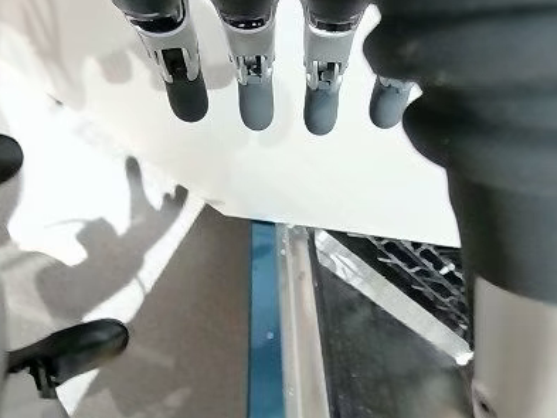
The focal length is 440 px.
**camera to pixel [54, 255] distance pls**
640mm

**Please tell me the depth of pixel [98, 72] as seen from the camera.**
453mm

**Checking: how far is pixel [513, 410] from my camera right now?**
79mm

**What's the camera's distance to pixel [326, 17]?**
117mm

